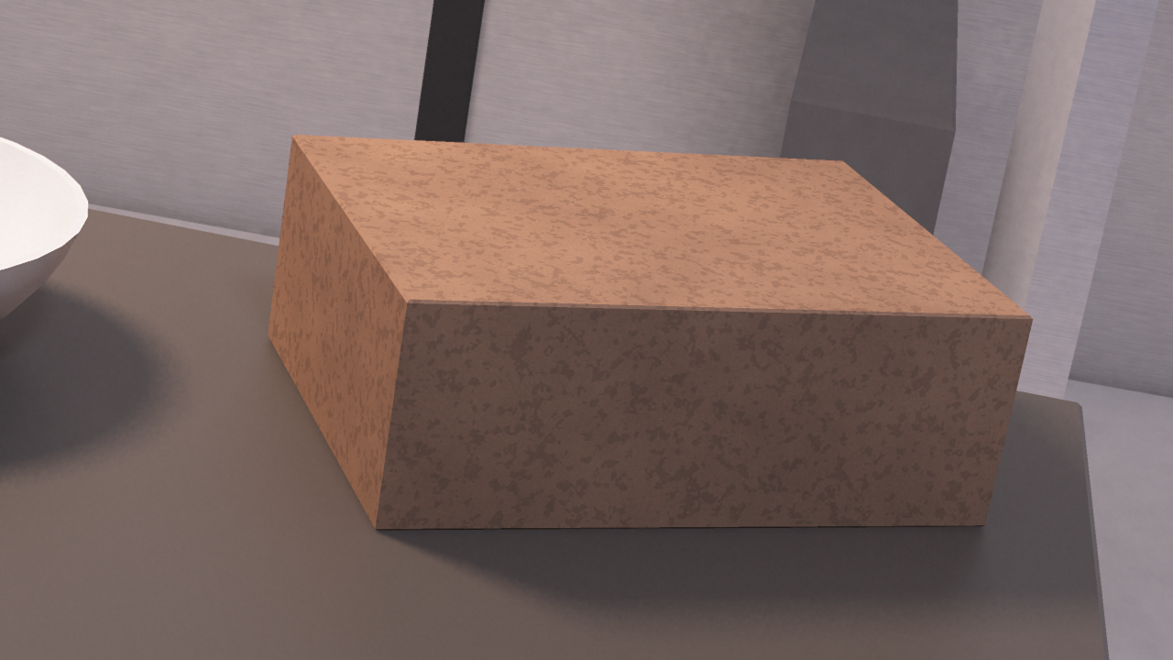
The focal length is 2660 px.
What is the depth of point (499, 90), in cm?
295.6
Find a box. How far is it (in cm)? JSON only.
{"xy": [635, 340], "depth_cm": 72.9}
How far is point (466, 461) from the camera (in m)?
0.727
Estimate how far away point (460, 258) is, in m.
0.738
